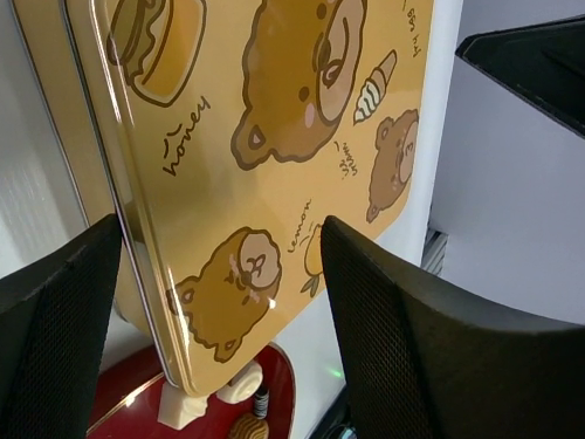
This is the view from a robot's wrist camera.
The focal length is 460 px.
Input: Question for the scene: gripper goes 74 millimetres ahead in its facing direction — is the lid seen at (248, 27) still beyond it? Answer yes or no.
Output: No
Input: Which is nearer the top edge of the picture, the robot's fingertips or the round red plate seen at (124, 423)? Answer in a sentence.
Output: The robot's fingertips are closer to the top edge than the round red plate seen at (124, 423).
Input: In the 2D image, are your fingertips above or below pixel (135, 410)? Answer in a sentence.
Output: The fingertips appear above pixel (135, 410) in the 2D image.
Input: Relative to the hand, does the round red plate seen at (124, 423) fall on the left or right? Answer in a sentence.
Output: With the gripper as reference, the round red plate sits to the left.
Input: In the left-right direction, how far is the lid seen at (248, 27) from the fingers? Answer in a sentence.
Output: In the left-right direction, the lid seen at (248, 27) is displaced from the claw by 9 millimetres to the right.
